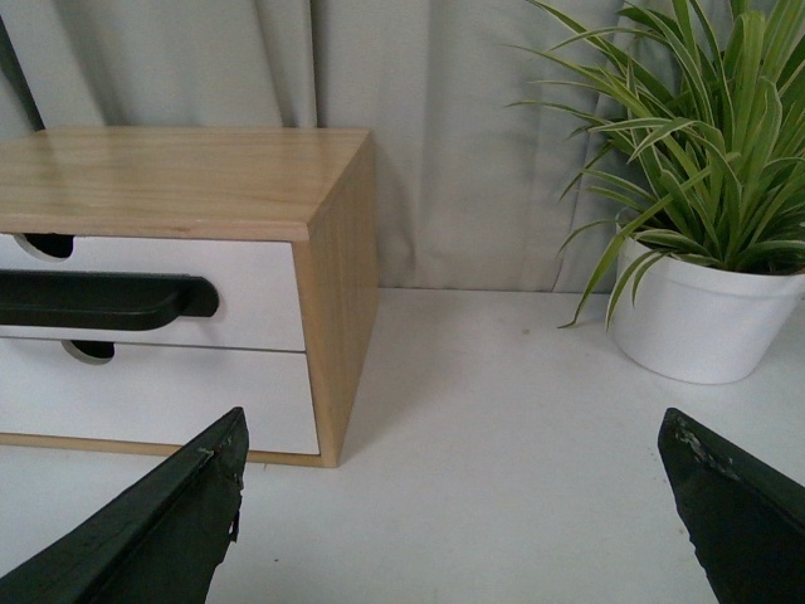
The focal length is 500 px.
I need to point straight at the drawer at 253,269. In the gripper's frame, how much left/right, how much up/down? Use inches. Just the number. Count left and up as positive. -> 3.9, -2.4
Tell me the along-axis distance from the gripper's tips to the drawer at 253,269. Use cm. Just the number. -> 19.7
